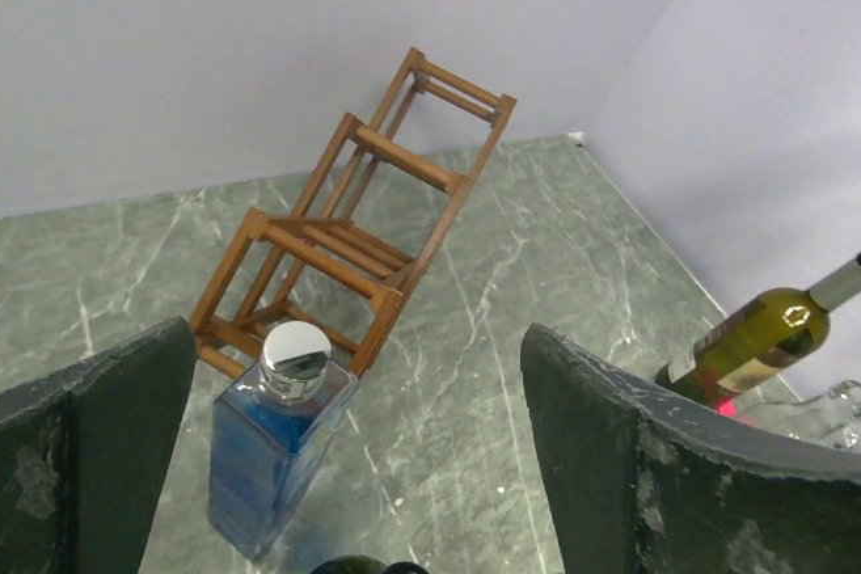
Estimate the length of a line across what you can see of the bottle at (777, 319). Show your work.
Real span ≈ 7.2 cm
Opposite edges: (761, 294), (801, 357)
Apparent span = √((801 - 761)² + (357 - 294)²) = 75 px
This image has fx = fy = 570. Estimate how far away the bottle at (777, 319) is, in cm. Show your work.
Depth = focal length × real span / apparent span = 570 × 7.2 / 75 = 54.7 cm
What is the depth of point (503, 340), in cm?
70.5
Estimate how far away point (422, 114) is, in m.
0.828
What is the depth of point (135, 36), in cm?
55.7
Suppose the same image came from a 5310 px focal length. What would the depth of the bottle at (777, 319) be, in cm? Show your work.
Depth = focal length × real span / apparent span = 5310 × 7.2 / 75 = 509.8 cm
